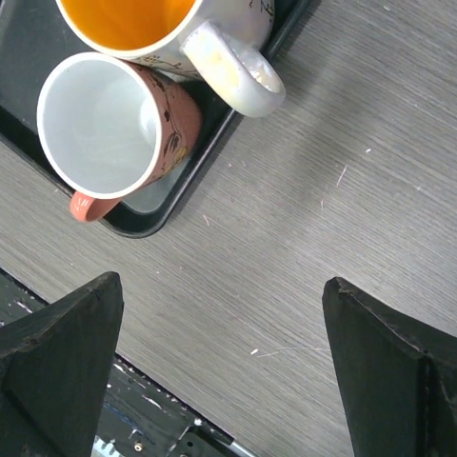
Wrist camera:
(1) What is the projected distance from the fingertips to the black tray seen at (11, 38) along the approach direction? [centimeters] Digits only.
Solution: 27.3
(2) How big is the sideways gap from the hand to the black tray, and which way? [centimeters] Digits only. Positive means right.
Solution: -18.4
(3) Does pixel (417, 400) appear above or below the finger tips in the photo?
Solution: below
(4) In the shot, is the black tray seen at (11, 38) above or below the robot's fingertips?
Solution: above
